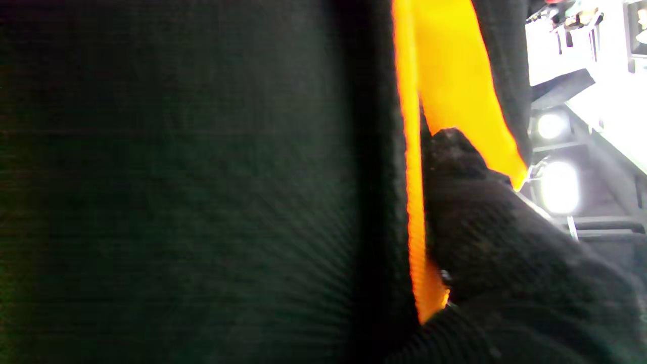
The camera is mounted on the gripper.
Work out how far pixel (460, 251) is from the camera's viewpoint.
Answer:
Around 8.5 cm
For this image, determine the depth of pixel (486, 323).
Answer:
Around 6.9 cm
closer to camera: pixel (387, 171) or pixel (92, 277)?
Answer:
Pixel (92, 277)
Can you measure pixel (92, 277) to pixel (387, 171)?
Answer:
Around 7.9 cm
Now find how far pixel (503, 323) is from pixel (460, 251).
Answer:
Around 2.2 cm
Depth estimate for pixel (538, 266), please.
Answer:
Around 7.3 cm
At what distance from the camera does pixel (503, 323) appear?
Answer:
Around 6.8 cm
